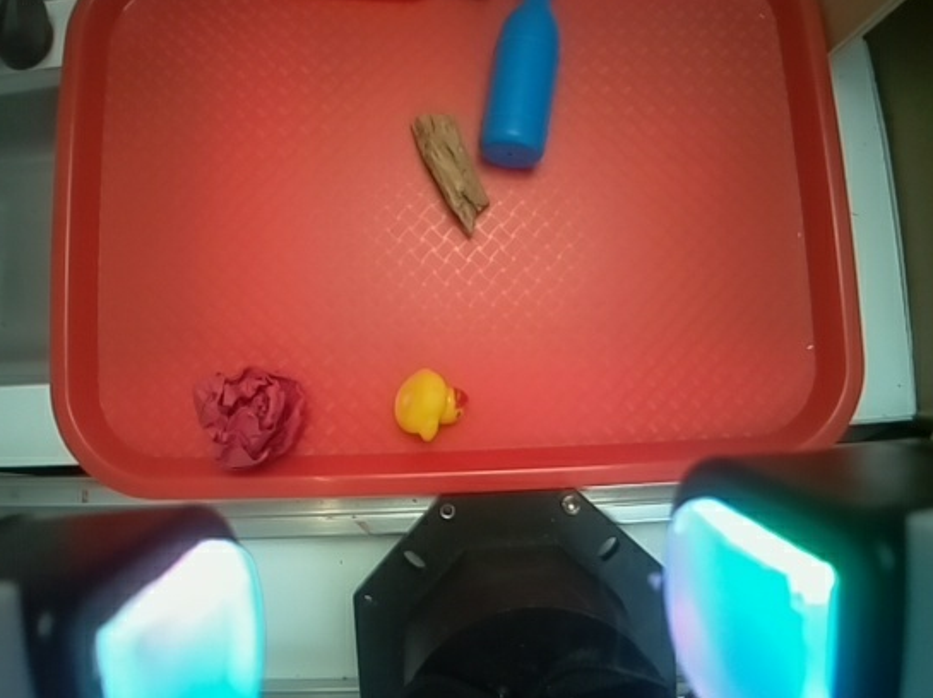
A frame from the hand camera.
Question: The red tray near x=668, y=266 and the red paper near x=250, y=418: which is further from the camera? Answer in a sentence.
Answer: Of the pair the red tray near x=668, y=266 and the red paper near x=250, y=418, the one farther out is the red tray.

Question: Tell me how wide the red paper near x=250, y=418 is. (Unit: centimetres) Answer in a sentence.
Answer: Width-wise, the red paper near x=250, y=418 comes in at 4.5 cm.

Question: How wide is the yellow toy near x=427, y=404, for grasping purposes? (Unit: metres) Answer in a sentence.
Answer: Width-wise, the yellow toy near x=427, y=404 comes in at 0.029 m.

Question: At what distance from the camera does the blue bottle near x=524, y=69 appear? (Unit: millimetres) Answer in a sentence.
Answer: The range from the camera to the blue bottle near x=524, y=69 is 255 mm.

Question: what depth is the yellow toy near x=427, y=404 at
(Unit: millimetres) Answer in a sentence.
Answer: The estimated depth of the yellow toy near x=427, y=404 from the camera is 251 mm.

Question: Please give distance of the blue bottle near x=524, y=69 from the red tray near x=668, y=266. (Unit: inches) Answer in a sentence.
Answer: The distance from the blue bottle near x=524, y=69 to the red tray near x=668, y=266 is 4.5 in.

